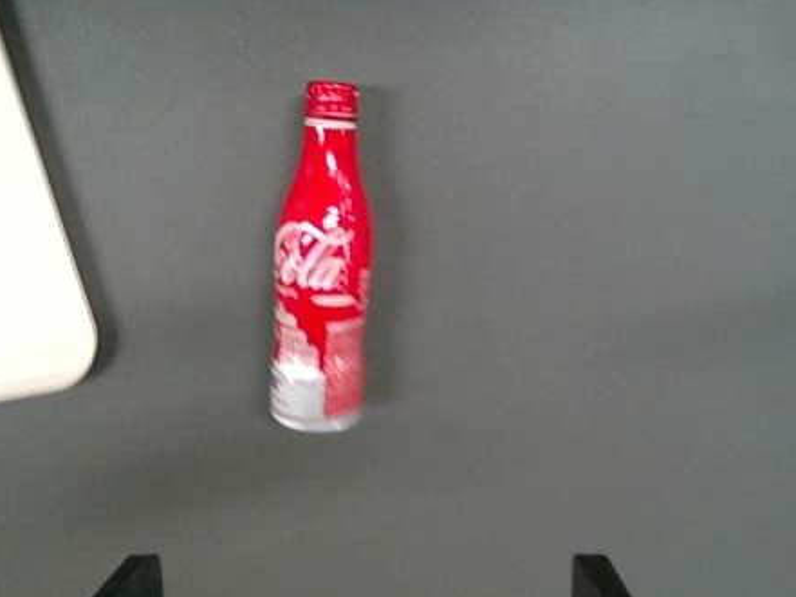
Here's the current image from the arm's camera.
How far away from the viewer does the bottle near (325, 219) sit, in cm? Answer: Roughly 35.6 cm.
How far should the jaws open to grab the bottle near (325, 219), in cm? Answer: Roughly 5.0 cm.
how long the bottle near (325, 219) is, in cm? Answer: Roughly 18.6 cm.
